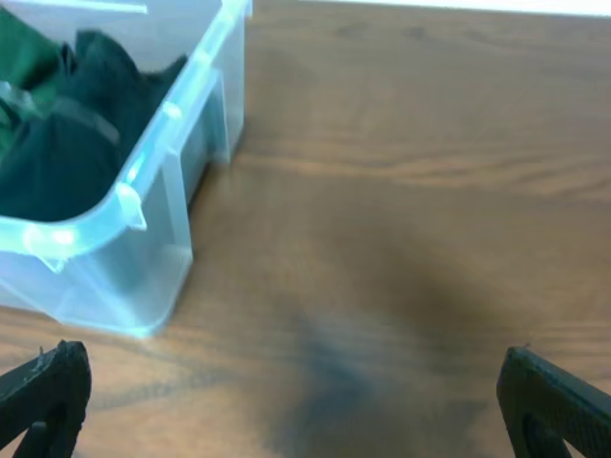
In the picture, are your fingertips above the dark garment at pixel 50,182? No.
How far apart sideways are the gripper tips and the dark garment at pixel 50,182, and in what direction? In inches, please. 5.9 inches left.
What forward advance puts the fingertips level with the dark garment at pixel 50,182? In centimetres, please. 16.4 centimetres.
